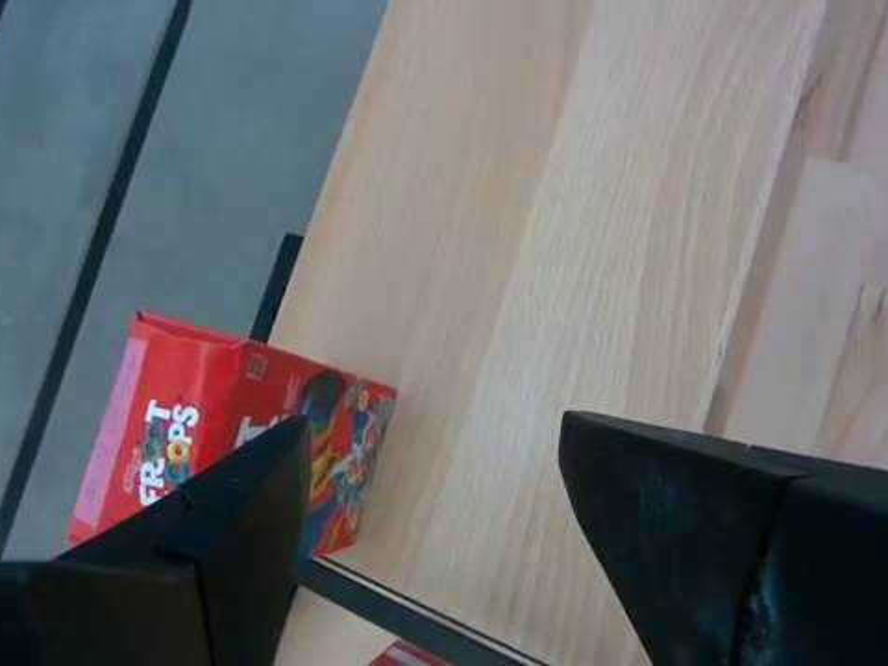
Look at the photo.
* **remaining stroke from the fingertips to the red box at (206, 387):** 5 cm.
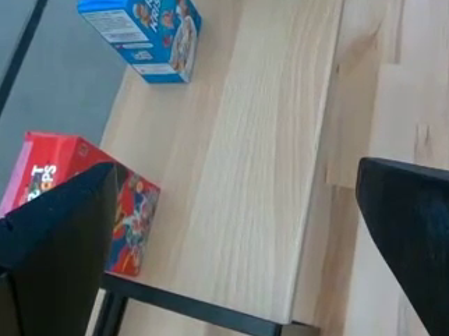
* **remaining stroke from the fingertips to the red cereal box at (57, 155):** 15 cm.
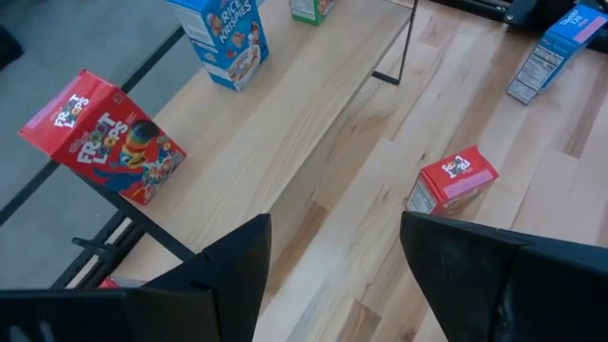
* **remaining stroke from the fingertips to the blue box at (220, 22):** 24 cm.
